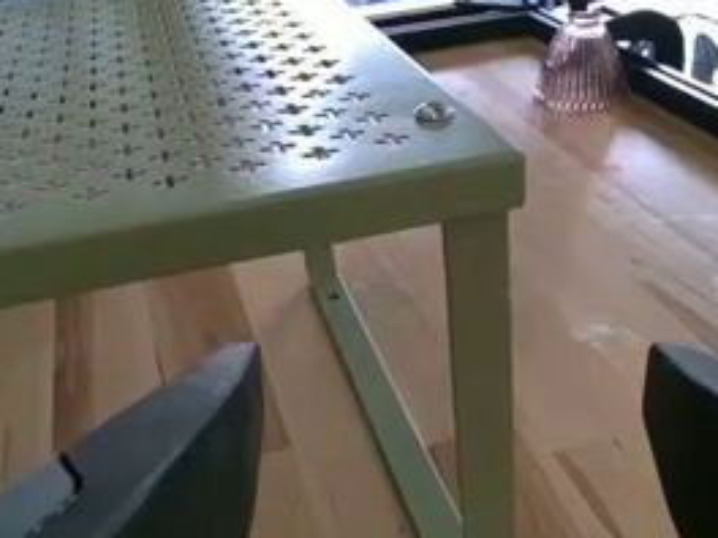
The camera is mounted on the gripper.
depth at point (66, 240): 16.3 cm
point (31, 267) distance from viewpoint: 16.3 cm
camera-to-point (572, 254) distance: 44.4 cm
depth at point (115, 433): 8.0 cm
depth of point (39, 137): 20.9 cm
